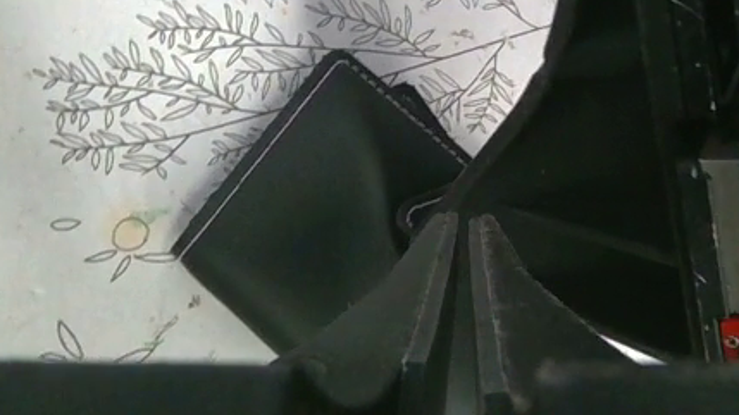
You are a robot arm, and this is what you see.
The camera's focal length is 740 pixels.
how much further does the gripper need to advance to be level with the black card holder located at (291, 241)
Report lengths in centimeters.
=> 1.9 cm.
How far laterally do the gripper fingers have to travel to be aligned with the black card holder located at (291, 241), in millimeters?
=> Left: 45 mm.
